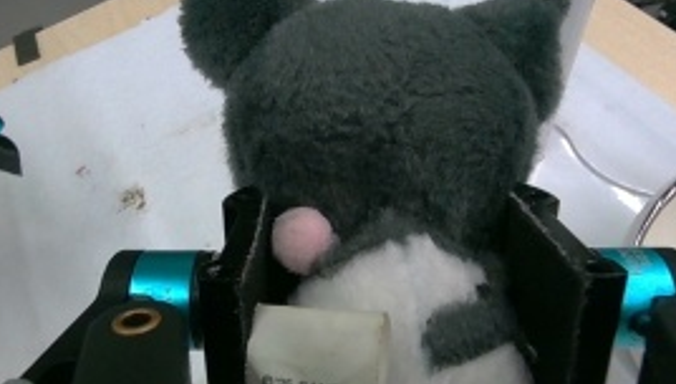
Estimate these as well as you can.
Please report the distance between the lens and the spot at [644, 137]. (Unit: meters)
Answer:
0.349 m
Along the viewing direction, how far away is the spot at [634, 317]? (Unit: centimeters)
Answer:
7.8 cm
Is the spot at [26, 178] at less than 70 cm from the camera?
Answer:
Yep
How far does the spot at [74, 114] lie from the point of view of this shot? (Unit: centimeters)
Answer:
42.2 cm
